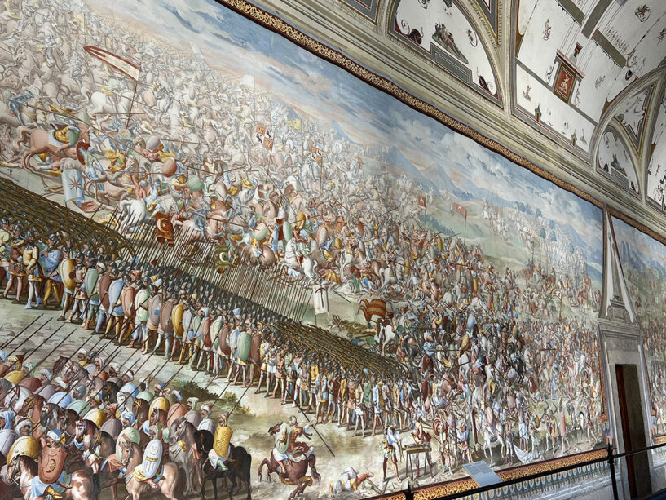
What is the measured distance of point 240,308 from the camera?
4.60 m

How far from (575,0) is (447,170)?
456 cm

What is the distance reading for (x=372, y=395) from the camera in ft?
18.6

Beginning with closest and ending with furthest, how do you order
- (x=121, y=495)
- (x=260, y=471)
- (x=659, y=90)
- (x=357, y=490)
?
(x=121, y=495) → (x=260, y=471) → (x=357, y=490) → (x=659, y=90)

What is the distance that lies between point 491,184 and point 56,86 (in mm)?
6151

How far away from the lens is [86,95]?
399cm

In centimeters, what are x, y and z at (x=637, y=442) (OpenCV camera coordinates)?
(622, 394, 1184)

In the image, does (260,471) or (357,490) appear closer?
(260,471)

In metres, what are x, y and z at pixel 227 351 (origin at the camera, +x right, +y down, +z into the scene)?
(-0.81, 0.77, 4.39)

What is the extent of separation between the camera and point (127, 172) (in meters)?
4.09

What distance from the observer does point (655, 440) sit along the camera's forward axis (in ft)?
39.9

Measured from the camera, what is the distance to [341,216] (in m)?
5.78

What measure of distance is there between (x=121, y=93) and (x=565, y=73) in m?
8.70

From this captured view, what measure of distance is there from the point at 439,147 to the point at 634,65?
6.97 m

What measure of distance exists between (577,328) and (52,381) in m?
8.81

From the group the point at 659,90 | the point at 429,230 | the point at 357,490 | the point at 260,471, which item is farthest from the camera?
the point at 659,90

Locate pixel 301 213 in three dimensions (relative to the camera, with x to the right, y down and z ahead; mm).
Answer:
(-291, -333, 5325)

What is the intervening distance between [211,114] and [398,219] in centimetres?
259

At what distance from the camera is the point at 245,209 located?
4822mm

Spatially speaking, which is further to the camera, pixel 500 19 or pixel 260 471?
pixel 500 19

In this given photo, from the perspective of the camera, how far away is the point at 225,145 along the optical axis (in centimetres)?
478

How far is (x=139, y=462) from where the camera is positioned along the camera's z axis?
3675 mm

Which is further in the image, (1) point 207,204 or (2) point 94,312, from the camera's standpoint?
(1) point 207,204
